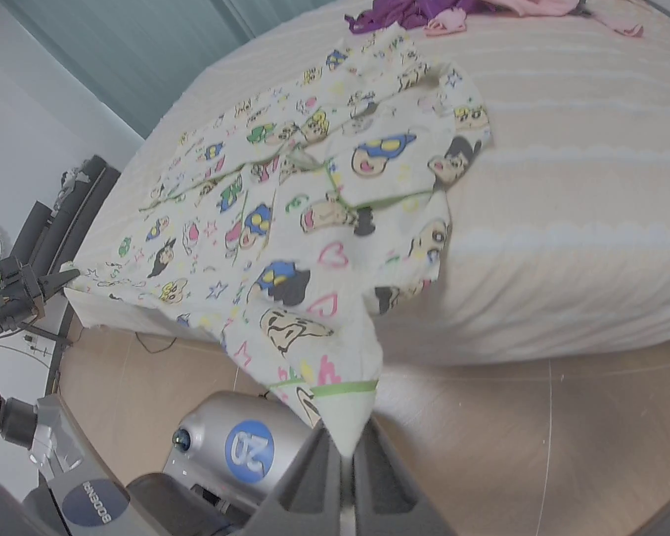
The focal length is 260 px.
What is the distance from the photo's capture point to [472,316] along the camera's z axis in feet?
0.612

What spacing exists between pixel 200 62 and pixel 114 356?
6.436 feet

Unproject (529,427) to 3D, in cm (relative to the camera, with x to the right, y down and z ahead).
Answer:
(38.3, 30.9, 36.9)

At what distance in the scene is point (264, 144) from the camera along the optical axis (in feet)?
1.066

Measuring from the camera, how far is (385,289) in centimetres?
15.4

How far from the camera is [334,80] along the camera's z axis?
325 mm

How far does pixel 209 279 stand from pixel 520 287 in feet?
0.874

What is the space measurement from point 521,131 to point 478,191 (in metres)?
0.086

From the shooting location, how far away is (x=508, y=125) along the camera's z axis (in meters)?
0.189

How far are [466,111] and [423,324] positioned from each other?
0.681 ft

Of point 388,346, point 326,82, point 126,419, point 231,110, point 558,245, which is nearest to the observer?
point 558,245

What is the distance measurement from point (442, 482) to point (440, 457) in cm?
5.3

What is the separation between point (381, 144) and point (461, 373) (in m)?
0.488

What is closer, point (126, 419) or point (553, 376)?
point (553, 376)

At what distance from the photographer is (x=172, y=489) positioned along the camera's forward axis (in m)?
0.241

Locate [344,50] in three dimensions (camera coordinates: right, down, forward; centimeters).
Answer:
(1.6, -37.6, 36.6)

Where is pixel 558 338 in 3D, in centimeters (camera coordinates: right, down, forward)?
(20.5, 6.2, 18.2)

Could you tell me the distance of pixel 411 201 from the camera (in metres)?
0.186

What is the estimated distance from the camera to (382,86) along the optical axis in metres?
0.275

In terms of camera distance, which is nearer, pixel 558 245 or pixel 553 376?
pixel 558 245

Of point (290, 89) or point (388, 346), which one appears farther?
point (290, 89)

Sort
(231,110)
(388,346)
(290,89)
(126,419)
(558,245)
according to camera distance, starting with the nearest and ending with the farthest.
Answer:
1. (558,245)
2. (388,346)
3. (290,89)
4. (231,110)
5. (126,419)

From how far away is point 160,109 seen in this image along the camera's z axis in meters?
1.750
